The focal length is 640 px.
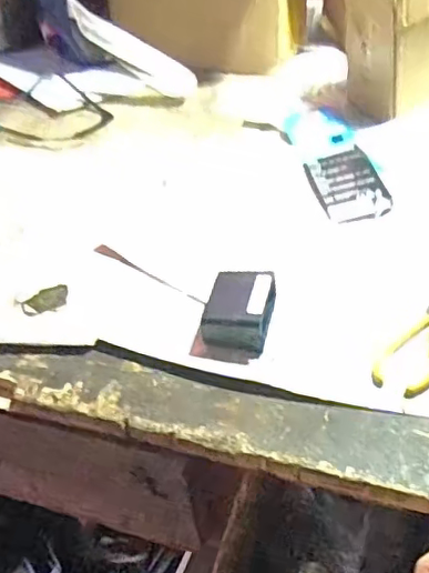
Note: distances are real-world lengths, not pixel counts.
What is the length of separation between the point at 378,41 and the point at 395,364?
32.0cm

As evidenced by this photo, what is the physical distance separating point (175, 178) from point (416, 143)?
0.221 metres

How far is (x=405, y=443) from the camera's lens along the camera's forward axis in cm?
35.6

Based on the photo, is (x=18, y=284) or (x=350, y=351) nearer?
(x=350, y=351)

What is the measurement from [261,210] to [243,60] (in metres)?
0.278

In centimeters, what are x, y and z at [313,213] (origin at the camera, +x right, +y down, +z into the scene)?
(8.2, -6.0, 52.8)

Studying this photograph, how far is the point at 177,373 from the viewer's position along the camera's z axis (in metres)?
0.415

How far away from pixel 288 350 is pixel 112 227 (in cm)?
20.6

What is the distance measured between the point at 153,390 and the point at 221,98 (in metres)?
0.404

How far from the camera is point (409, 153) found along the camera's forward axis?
0.566 metres

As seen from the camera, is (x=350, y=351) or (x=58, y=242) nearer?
(x=350, y=351)

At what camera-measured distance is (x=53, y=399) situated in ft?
1.344

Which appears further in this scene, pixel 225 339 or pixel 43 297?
pixel 43 297

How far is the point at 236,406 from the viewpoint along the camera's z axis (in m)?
0.387

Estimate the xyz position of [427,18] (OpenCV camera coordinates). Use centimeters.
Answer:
(18.0, -22.6, 54.1)

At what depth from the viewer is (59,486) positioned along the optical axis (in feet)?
1.736

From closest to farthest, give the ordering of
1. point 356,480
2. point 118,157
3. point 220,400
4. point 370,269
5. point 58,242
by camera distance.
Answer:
point 356,480
point 220,400
point 370,269
point 58,242
point 118,157

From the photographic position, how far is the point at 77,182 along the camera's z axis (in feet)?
1.995

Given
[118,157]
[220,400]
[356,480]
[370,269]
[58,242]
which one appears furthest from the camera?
[118,157]

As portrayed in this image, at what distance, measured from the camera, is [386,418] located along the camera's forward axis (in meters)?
0.370

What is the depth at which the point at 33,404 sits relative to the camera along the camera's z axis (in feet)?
1.354

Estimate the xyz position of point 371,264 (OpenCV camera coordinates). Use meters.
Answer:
(0.118, -0.016, 0.475)

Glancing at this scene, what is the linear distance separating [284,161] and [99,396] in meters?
0.295
